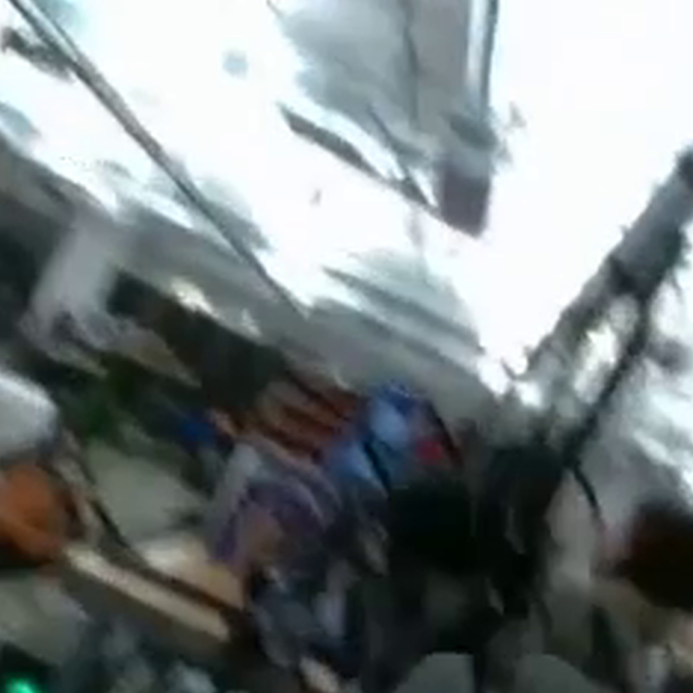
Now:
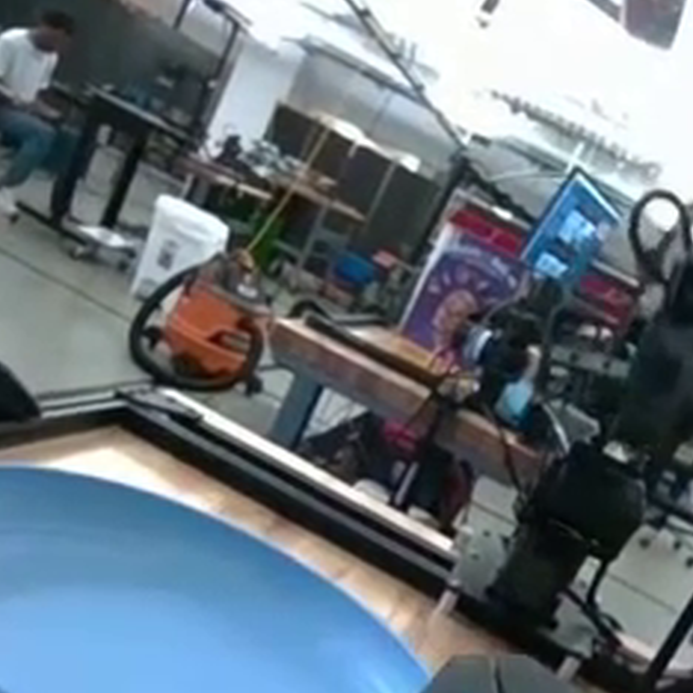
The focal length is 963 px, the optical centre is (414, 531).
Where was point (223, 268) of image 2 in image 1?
[44, 451]
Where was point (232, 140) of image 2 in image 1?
[63, 316]
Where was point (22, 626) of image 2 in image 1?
out of view
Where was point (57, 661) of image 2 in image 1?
out of view
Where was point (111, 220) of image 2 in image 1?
out of view
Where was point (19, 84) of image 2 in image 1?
out of view
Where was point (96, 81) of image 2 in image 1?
out of view
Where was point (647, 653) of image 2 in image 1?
out of view
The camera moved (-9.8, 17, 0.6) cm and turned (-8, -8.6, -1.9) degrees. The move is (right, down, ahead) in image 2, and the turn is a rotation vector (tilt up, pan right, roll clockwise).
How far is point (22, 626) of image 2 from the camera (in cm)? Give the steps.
In image 1: out of view, so can't triangulate
Depth ≈ 32.2 cm
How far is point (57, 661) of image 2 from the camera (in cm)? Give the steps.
In image 1: out of view, so can't triangulate
Depth ≈ 31.8 cm
